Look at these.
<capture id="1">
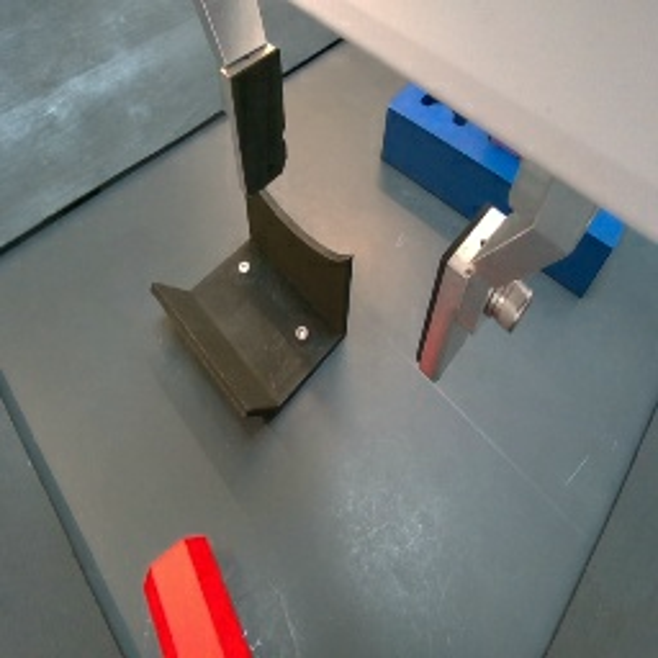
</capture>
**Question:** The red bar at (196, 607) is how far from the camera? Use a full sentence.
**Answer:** Looking through the camera, the red bar at (196, 607) is about 21.8cm away.

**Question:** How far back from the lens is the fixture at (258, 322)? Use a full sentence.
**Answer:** The range from the camera to the fixture at (258, 322) is 33.8cm.

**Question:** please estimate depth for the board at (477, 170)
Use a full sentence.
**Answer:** The z-distance from the camera to the board at (477, 170) is 37.6cm.

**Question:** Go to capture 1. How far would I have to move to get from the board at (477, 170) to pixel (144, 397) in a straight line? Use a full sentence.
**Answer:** The Euclidean distance from the board at (477, 170) to pixel (144, 397) measures 32.8cm.

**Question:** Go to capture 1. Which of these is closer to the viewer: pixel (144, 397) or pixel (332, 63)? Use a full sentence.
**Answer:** Between pixel (144, 397) and pixel (332, 63), the one more in the foreground is pixel (144, 397).

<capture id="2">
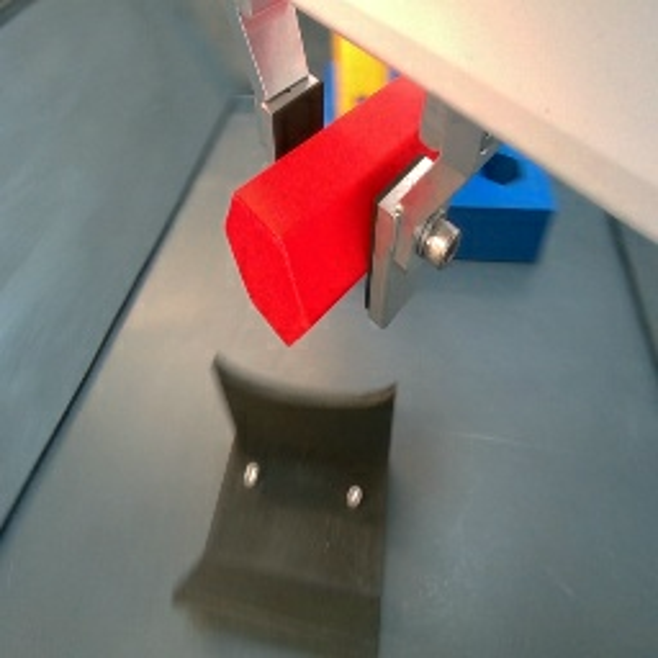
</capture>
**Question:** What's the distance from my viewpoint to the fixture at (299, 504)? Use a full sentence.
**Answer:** From the lens, the fixture at (299, 504) is about 28.2cm away.

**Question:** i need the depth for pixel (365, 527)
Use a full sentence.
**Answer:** In this image, the depth of pixel (365, 527) is roughly 27.1cm.

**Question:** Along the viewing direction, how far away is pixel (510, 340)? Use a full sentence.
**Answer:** The distance between the lens and pixel (510, 340) is 34.7cm.

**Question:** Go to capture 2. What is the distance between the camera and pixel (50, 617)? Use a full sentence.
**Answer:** The z-distance from the camera to pixel (50, 617) is 26.2cm.

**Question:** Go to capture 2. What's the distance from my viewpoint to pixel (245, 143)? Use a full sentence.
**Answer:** The camera sees pixel (245, 143) at a depth of 53.2cm.

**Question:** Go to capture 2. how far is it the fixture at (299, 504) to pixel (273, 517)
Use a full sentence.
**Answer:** The 3D distance between the fixture at (299, 504) and pixel (273, 517) comes to 1.9cm.

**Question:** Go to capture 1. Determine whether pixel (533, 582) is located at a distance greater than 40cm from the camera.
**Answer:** No.

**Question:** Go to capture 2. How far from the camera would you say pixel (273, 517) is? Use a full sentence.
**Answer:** Along the camera's viewing axis, pixel (273, 517) is 27.8cm out.

